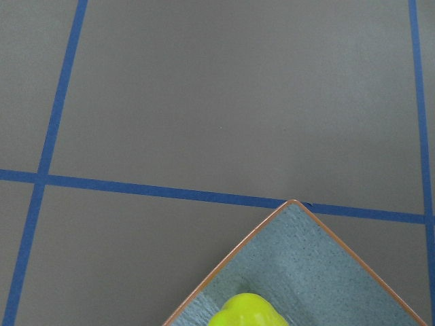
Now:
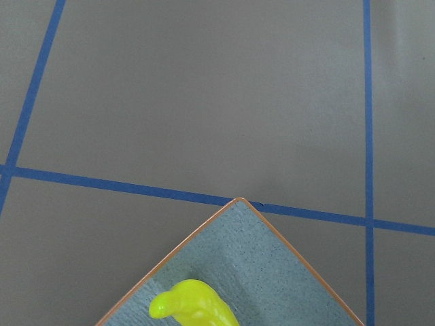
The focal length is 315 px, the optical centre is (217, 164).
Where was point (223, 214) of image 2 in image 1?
[275, 218]
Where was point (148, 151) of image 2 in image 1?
[185, 152]
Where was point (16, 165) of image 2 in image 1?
[49, 173]
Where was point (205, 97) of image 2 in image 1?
[242, 90]
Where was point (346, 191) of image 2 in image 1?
[401, 187]
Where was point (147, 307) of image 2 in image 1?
[198, 323]
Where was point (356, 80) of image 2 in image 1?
[404, 63]
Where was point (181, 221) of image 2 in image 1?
[224, 226]
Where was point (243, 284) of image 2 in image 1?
[299, 294]
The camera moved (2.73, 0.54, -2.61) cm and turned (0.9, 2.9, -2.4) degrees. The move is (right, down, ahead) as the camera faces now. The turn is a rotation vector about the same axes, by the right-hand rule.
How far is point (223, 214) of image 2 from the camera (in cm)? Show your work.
Same point in image 1: (275, 218)
Lens distortion: small
Without the rotation = (275, 218) rotated by (-0.9, -2.9, 2.4) degrees = (256, 225)
Disparity in x = 256 - 223 = 33 px
Pixels from centre = 256 - 217 = 39 px
Depth = (focal length * move right - pixels from centre * move ahead) / disparity = (315 * 2.73 - 39 * (-2.61)) / 33 = (859.95 - (-101.79)) / 33 = 961.74 / 33 = 29.1 cm
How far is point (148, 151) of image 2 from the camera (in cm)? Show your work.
Same point in image 1: (185, 152)
Lens distortion: small
Without the rotation = (185, 152) rotated by (-0.9, -2.9, 2.4) degrees = (169, 155)
Disparity in x = 169 - 148 = 21 px
Pixels from centre = 169 - 217 = -48 px
Depth = (focal length * move right - pixels from centre * move ahead) / disparity = (315 * 2.73 - (-48) * (-2.61)) / 21 = (859.95 - 125.28) / 21 = 734.67 / 21 = 35.0 cm
